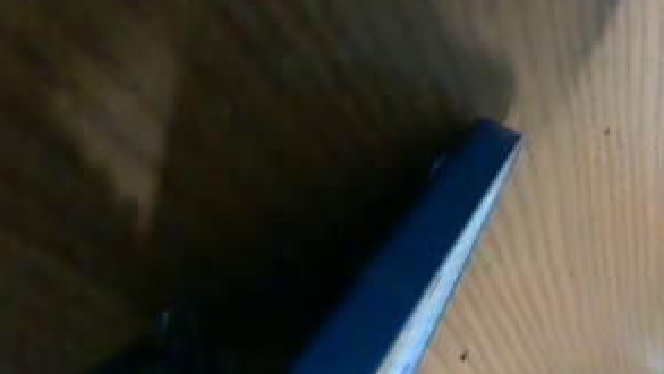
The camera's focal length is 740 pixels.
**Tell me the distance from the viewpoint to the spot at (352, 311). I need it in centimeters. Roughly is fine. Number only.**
8

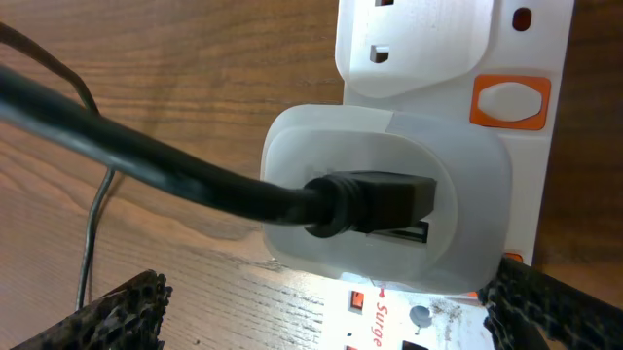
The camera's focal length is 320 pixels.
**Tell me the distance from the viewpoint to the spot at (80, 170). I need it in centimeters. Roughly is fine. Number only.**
24

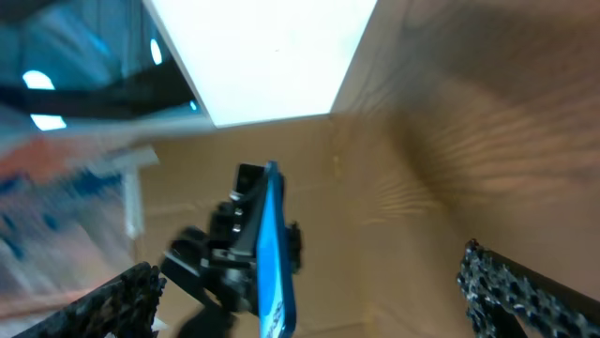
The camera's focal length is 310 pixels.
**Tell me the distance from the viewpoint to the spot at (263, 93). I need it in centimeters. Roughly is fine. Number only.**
75

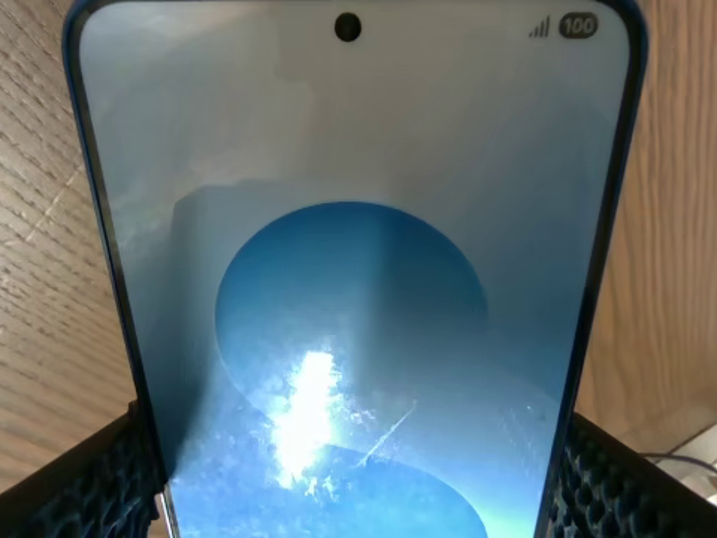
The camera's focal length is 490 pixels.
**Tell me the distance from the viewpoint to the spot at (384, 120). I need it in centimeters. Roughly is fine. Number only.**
7

